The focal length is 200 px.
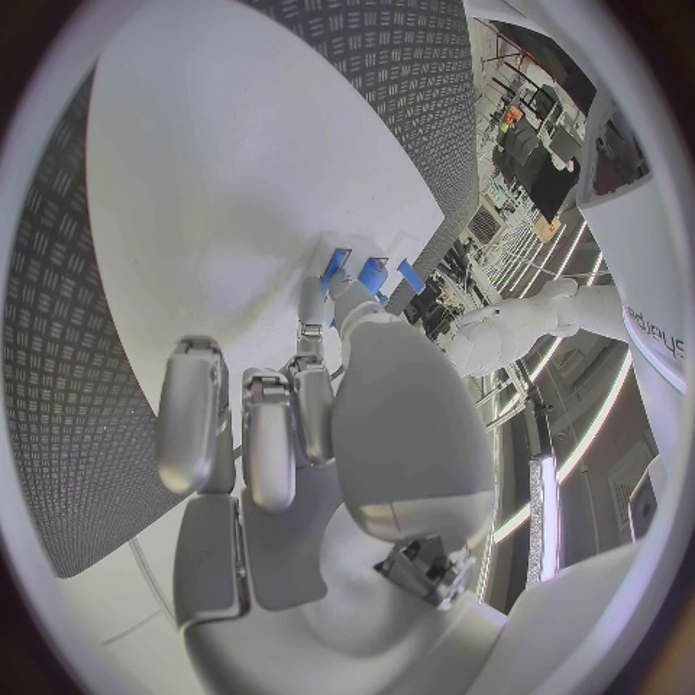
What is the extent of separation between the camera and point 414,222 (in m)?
0.208

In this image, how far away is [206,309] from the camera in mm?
85

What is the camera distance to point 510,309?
0.313 m

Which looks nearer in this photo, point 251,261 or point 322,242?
point 251,261

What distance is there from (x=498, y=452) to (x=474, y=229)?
2.372m

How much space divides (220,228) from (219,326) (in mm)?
51

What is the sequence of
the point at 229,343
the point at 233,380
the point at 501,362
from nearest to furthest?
1. the point at 229,343
2. the point at 233,380
3. the point at 501,362

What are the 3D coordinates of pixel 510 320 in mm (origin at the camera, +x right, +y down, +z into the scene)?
(340, -42, 305)

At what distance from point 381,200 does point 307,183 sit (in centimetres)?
7.5

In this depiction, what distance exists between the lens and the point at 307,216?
9.5 centimetres

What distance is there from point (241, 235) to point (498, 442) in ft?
9.724

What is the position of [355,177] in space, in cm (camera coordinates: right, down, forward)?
(0.8, -7.9, 9.8)

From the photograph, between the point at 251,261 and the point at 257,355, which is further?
the point at 257,355

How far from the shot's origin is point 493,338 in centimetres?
31.2

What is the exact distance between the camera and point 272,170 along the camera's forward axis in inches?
2.52

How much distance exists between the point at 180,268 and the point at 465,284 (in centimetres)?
85.4

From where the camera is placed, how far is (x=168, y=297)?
0.208ft

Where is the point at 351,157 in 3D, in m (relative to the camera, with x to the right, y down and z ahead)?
(0.005, -0.081, 0.085)

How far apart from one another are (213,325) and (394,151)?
14.3 centimetres

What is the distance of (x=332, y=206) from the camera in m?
0.103

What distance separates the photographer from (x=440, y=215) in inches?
10.58

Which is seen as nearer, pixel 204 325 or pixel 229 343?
pixel 204 325

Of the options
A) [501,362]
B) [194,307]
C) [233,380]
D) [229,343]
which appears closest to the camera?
[194,307]
